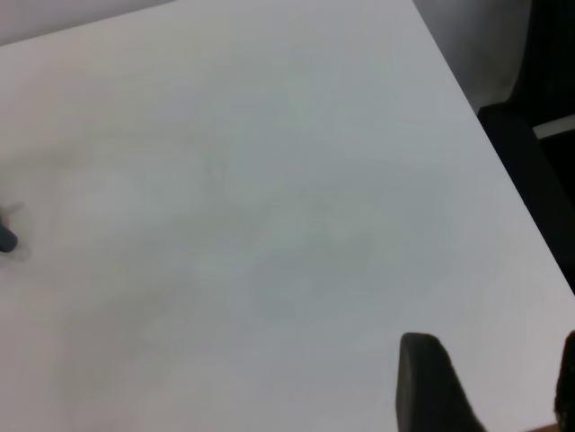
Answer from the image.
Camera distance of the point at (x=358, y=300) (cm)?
About 49.5 centimeters.
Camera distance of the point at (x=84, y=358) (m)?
The camera is 0.488 meters from the point at (x=84, y=358).
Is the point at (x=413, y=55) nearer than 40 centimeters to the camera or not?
no
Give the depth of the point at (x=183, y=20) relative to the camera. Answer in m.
I'd say 0.687 meters.
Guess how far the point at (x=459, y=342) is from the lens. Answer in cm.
Approximately 47.0 centimeters.
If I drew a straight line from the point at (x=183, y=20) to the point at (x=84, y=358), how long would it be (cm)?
Roughly 42.6 centimeters.
